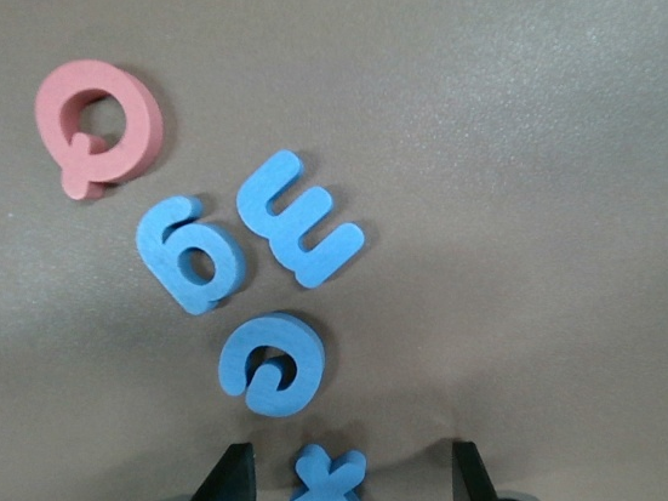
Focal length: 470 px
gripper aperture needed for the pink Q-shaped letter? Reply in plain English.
About 0.033 meters across.
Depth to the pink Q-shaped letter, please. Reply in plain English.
Around 0.129 meters.
